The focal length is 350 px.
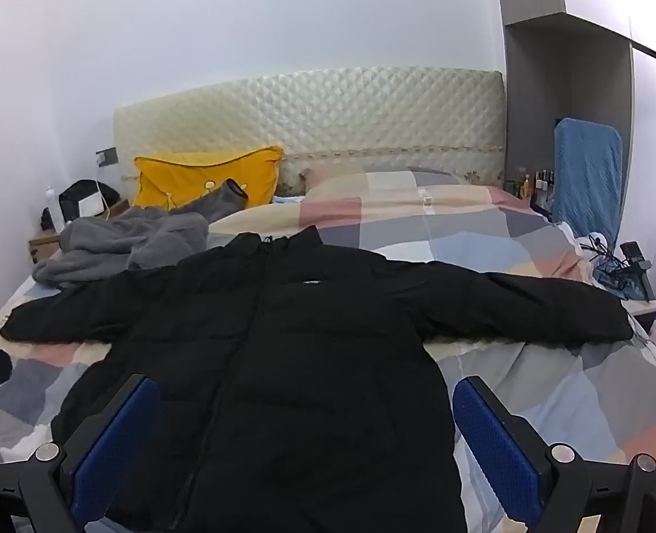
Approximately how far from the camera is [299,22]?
1.211 metres

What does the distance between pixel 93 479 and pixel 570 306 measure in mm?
678

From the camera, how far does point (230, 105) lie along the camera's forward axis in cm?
130.6

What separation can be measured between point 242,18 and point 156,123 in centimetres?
60.3

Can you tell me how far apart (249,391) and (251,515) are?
0.171 meters

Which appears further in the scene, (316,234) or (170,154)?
(170,154)

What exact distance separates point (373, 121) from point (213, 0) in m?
0.908

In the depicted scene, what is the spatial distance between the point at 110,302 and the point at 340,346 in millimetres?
498

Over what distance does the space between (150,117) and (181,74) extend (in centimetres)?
24.3

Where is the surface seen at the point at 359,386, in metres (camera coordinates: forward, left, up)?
(0.444, -0.042, -0.158)

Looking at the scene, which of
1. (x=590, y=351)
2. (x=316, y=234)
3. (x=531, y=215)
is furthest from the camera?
(x=531, y=215)

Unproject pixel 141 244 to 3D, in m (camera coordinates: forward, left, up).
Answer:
(0.853, 0.503, 0.064)

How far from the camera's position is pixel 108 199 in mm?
1497

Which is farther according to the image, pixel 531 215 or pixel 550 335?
pixel 531 215

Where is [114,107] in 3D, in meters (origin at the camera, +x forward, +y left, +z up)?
(1.362, 1.037, 0.799)

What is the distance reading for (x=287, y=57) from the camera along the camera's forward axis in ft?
4.207

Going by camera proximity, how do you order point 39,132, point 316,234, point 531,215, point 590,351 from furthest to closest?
point 39,132 > point 531,215 > point 316,234 > point 590,351

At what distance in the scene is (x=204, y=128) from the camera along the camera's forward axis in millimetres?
1339

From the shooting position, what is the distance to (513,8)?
979mm

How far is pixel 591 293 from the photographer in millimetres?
540

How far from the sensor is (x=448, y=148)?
1351 millimetres

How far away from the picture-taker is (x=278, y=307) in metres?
0.600

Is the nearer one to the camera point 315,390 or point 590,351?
point 315,390
